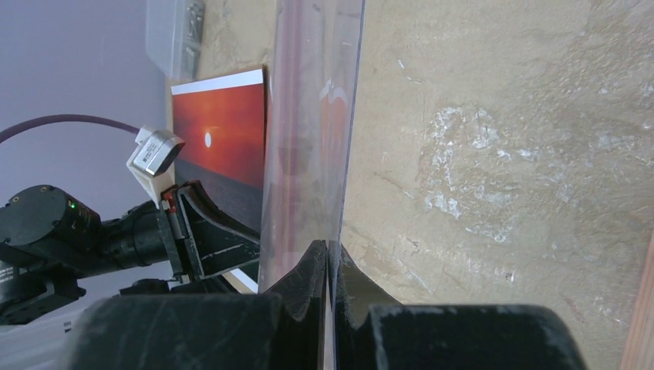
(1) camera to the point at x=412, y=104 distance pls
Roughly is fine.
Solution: approximately 25 cm
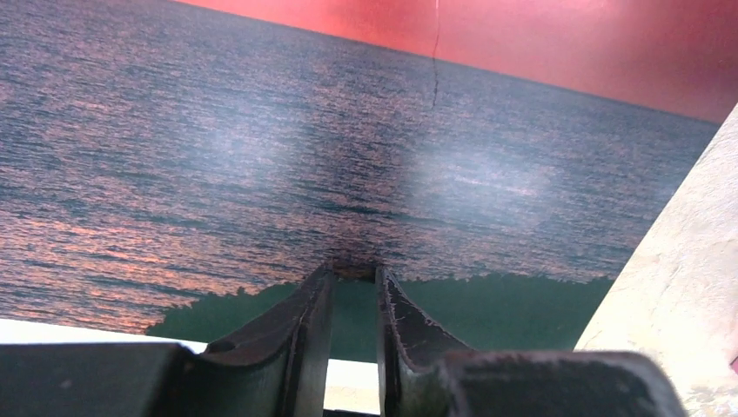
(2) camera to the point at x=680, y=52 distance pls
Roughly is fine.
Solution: approximately 11 cm
